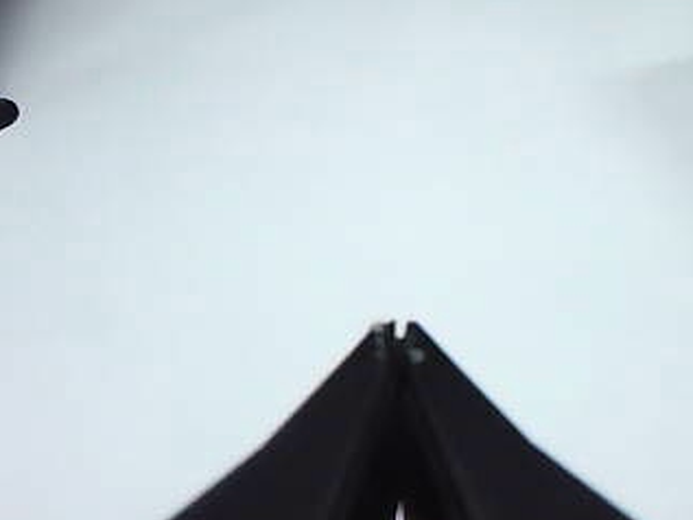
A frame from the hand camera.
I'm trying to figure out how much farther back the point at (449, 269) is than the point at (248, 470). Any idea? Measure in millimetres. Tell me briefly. 225 millimeters behind.
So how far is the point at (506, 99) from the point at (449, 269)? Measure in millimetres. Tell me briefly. 114 millimeters or so.
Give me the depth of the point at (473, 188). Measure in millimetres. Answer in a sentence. I'd estimate 353 millimeters.
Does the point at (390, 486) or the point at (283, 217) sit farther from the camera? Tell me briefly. The point at (283, 217), I'd say.
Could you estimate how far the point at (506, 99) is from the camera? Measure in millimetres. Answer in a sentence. It's roughly 403 millimeters from the lens.
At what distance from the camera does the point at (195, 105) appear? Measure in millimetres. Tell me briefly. Maybe 414 millimeters.
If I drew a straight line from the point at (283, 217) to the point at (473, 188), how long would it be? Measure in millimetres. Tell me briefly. Close to 69 millimeters.
